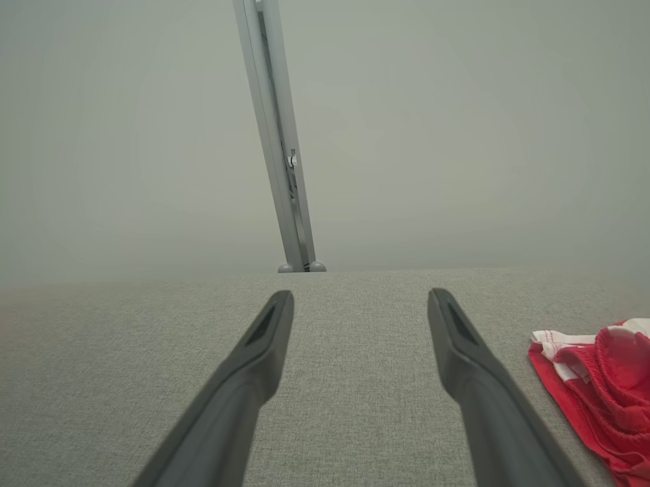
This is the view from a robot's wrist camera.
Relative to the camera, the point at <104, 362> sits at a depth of 35 centimeters.
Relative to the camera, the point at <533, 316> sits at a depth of 34 centimeters.
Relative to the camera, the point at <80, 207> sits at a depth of 86 centimeters.
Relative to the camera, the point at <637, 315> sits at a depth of 33 centimeters.
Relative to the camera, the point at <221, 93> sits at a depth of 69 centimeters.
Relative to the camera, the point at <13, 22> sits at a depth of 70 centimeters.
